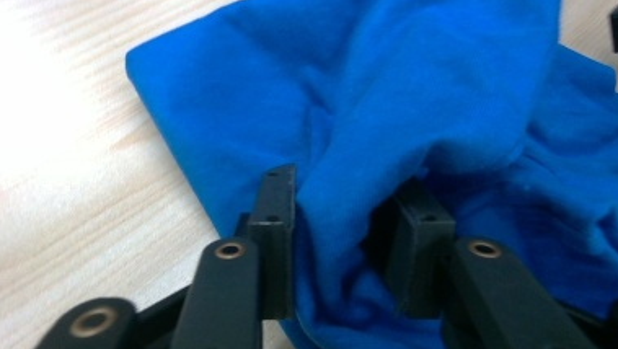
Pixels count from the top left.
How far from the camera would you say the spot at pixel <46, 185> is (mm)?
123 millimetres
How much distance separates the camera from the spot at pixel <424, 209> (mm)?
77 millimetres
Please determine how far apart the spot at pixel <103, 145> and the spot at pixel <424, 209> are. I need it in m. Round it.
0.12 metres
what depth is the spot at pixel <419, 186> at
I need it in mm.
88 millimetres
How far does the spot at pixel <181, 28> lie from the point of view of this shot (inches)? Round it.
6 inches
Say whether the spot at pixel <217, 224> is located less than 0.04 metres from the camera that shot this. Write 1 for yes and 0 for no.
0
